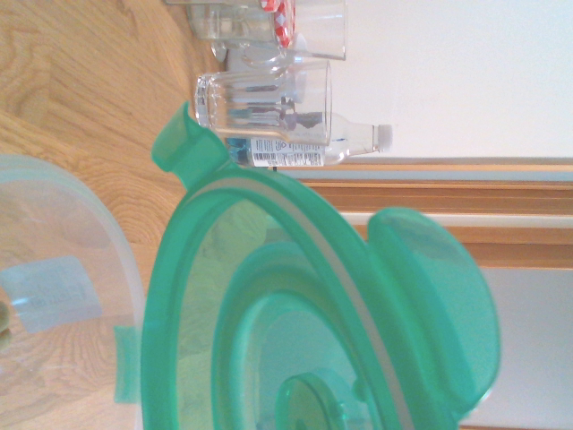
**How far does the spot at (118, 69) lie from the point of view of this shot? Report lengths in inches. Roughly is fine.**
16 inches

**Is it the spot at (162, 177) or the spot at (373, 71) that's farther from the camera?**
the spot at (373, 71)

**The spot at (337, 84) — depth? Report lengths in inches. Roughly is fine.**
41 inches

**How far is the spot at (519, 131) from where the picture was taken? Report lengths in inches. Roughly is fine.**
45 inches

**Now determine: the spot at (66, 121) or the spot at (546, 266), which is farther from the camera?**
the spot at (546, 266)

